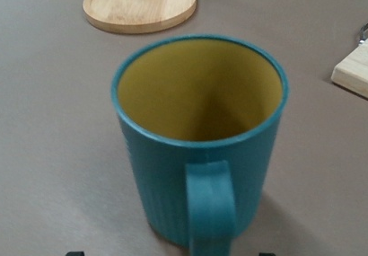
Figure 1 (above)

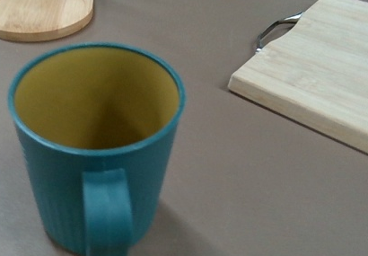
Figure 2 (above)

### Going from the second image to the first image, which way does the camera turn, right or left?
left

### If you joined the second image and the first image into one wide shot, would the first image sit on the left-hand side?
yes

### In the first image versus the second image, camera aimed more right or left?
left

